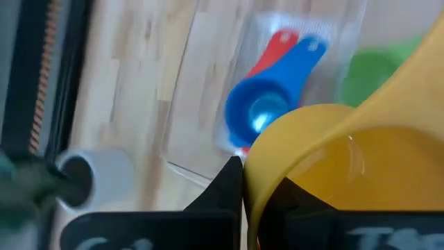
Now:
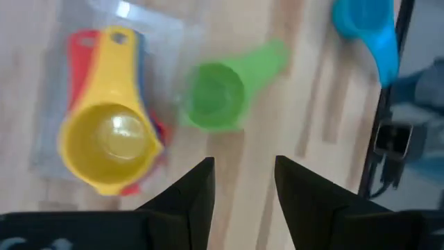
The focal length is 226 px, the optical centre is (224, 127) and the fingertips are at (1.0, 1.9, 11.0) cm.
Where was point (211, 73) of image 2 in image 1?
[374, 61]
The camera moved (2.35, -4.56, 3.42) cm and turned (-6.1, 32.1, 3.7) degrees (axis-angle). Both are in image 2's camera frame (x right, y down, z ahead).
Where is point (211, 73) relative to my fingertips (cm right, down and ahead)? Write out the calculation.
Same point in image 1: (374, 61)
Lens distortion: small
Without the rotation = (374, 61) rotated by (6.1, -32.1, -3.7) degrees = (228, 42)
Parallax in y = 42 - 73 = -31 px
Pixels from centre = 42 - 127 = -85 px
Depth = (focal length * move down - pixels from centre * move ahead) / parallax = (226 * (-4.56) - (-85) * 3.42) / (-31) = (-1030.56 - (-290.7)) / (-31) = -739.86 / (-31) = 23.9 cm
Right of the camera = (x - centre x) * depth / focal length = (211 - 224) * 23.9 / 226 = -1.4 cm
Down from the camera = (y - centre y) * depth / focal length = (73 - 127) * 23.9 / 226 = -5.7 cm
Offset = (right, down, depth) - fingertips = (-1.4, -5.7, 23.9) - (1.0, 1.9, 11.0) = (-2.4, -7.6, 12.9) cm
Between the fingers? no
